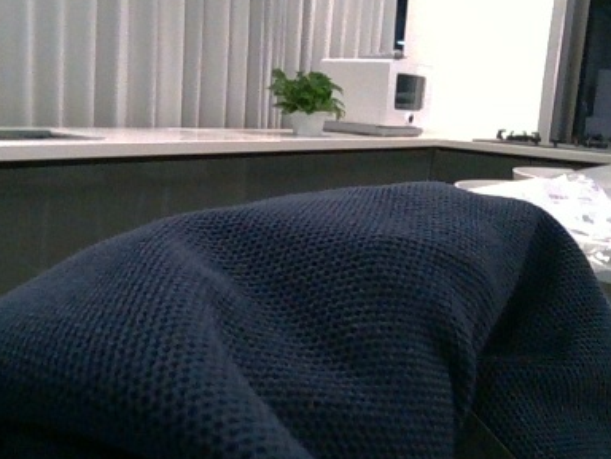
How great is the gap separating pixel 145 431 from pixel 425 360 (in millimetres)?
33

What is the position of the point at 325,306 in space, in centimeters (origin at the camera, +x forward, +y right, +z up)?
(7.5, 0.2, -0.9)

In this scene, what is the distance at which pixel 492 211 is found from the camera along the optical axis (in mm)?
100

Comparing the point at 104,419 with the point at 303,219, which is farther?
the point at 303,219

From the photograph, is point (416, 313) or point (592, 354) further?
point (592, 354)

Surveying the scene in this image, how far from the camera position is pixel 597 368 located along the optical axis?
0.10 meters

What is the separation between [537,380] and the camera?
3.71 inches

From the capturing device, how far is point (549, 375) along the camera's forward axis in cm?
9.5

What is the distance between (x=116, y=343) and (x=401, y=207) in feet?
0.15

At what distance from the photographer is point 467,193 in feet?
0.34

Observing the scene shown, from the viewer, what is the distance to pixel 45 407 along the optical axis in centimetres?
6.4

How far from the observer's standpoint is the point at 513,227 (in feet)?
0.33

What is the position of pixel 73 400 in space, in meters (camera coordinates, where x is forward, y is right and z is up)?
(0.063, -0.023, -0.017)

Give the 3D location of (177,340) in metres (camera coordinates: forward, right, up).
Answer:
(0.065, -0.013, -0.011)

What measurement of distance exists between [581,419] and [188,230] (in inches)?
2.49

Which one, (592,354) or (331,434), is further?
(592,354)

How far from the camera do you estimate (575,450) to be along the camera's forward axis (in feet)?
0.30

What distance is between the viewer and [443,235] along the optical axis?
0.09 metres

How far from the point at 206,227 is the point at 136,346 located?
0.073ft
